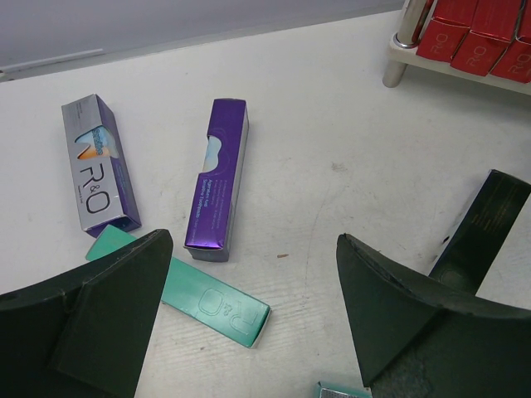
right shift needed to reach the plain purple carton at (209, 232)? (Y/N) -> N.
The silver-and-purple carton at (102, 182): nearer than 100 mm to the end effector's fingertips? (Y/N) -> N.
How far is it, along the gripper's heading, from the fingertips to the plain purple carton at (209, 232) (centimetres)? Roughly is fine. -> 10 cm.
